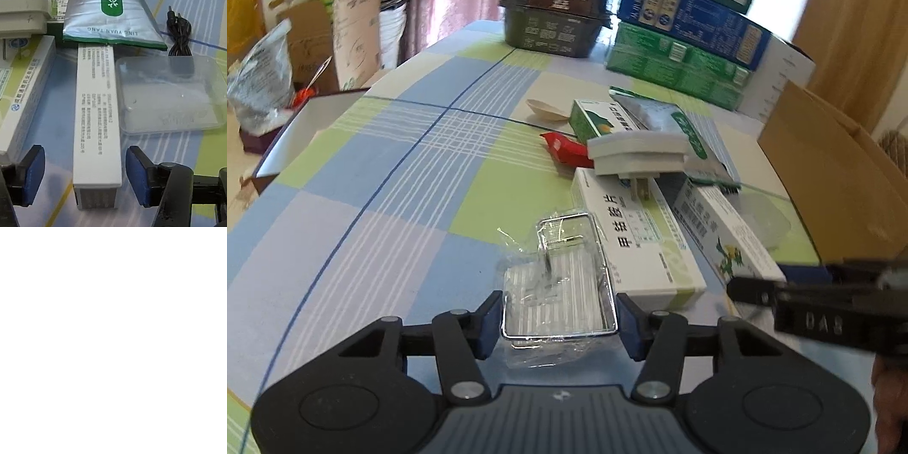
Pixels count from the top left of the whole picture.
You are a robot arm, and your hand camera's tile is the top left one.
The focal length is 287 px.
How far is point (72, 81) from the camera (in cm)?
24.1
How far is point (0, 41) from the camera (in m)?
0.24
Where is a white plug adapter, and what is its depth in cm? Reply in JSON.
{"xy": [10, 14], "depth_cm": 19.7}
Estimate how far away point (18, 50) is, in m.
0.23
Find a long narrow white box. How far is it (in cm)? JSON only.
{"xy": [96, 121], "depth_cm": 16.7}
